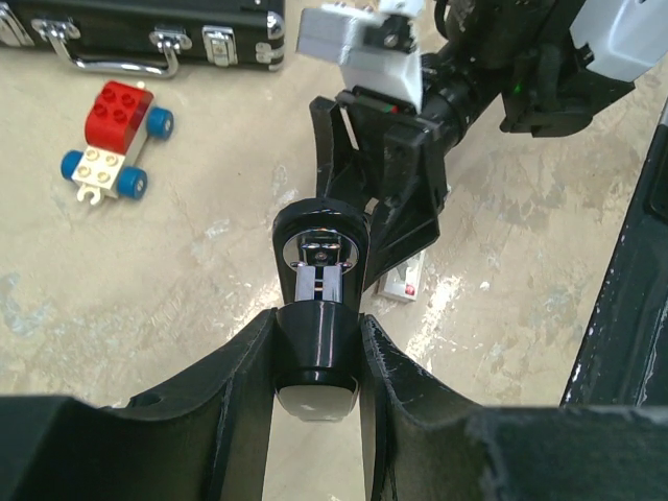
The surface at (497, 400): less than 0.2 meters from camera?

No.

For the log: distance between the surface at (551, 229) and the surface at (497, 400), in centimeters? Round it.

Roughly 18 centimeters.

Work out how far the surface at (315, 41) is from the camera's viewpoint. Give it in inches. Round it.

Roughly 8 inches.

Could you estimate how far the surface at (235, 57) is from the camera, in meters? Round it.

Roughly 0.39 meters.

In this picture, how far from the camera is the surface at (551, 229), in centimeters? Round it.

Roughly 42 centimeters.

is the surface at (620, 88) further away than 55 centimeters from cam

No.

